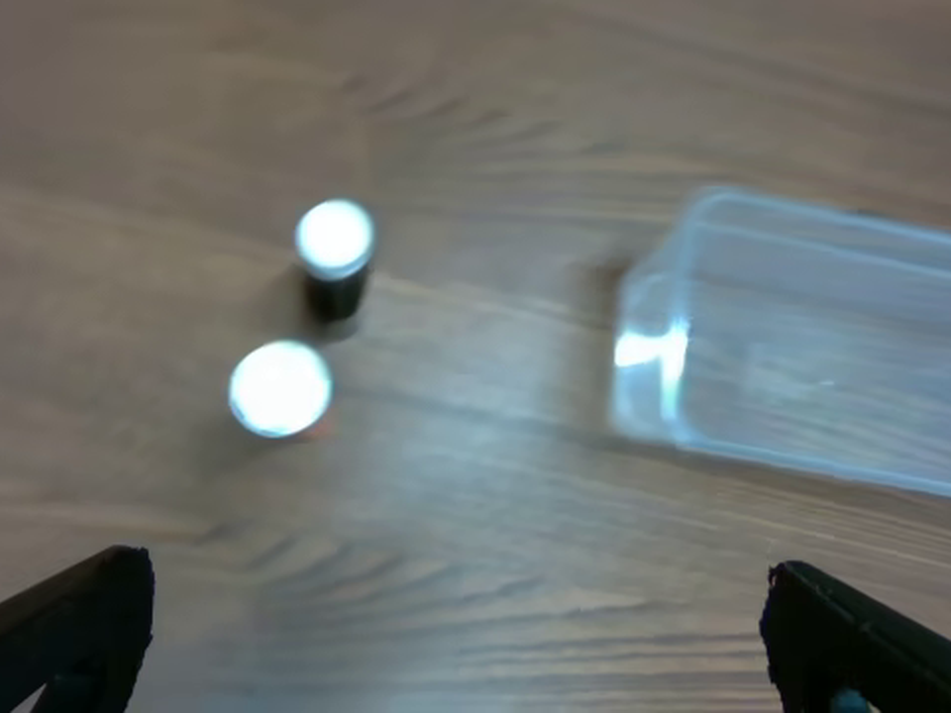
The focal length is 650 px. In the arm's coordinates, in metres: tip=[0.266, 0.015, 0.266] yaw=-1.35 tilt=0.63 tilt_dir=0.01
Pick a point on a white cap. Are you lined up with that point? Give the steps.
White cap: at (280, 383)
Going straight down, the gripper lands at: (381, 490)
Error right in the picture ≈ -0.042 m
Error up in the picture ≈ 0.045 m
Picture right, in the arm's axes = (cos(yaw), sin(yaw)) = (cos(-1.35), sin(-1.35)) = (0.219, -0.976)
Picture up, in the arm's axes = (-sin(yaw), cos(yaw)) = (0.976, 0.219)
Move = error right × picture right + error up × picture up = -0.042 × (0.219, -0.976) + 0.045 × (0.976, 0.219) = (0.035, 0.051) m
Target = tip + move = (0.266, 0.015) + (0.035, 0.051) = (0.301, 0.066) m
Length of the move = √(0.035² + 0.051²) = 0.062 m
Lined up (within 0.02 m)? 0.062 ≥ 0.02, so no
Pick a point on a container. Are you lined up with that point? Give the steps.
Container: at (852, 345)
Going straight down, the gripper lands at: (381, 490)
Error right in the picture ≈ 0.309 m
Error up in the picture ≈ 0.094 m
Picture right, in the arm's axes = (cos(yaw), sin(yaw)) = (cos(-1.35), sin(-1.35)) = (0.219, -0.976)
Picture up, in the arm's axes = (-sin(yaw), cos(yaw)) = (0.976, 0.219)
Move = error right × picture right + error up × picture up = 0.309 × (0.219, -0.976) + 0.094 × (0.976, 0.219) = (0.159, -0.281) m
Target = tip + move = (0.266, 0.015) + (0.159, -0.281) = (0.425, -0.266) m
Length of the move = √(0.159² + (-0.281)²) = 0.323 m
Lined up (within 0.02 m)? 0.323 ≥ 0.02, so no
